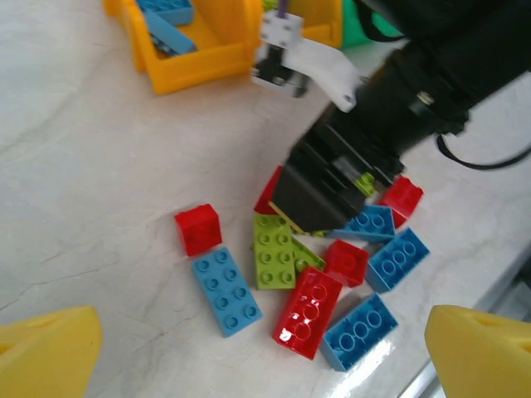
| the blue brick seen at (229, 298) ahead of fingertips along the gripper's pointing direction | 0.124 m. |
| sideways alignment to the blue brick seen at (229, 298) | Left: 0.025 m. |
| remaining stroke from the fingertips to the red lego seen at (303, 322) | 0.113 m. |
| the red lego seen at (303, 322) sideways distance from gripper | Right: 0.032 m. |
| the lime green lego seen at (274, 246) lateral side relative to the gripper | Right. |
